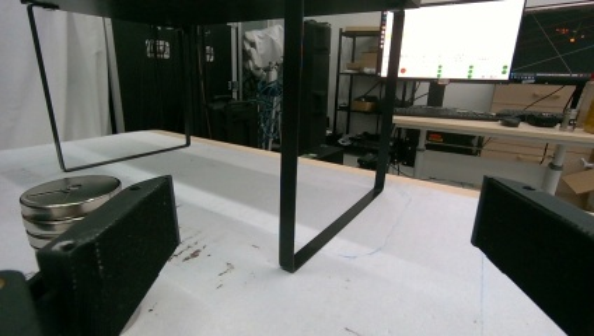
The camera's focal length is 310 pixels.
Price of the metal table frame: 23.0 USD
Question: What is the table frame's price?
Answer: 23.0 USD

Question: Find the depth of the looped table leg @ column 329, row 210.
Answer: 31.6 cm

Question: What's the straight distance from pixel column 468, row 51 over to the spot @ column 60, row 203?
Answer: 163.7 cm

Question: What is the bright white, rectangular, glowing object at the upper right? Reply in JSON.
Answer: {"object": "computer monitor"}

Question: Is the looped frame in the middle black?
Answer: Yes, it's black

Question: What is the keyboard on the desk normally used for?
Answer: Typing on a computer

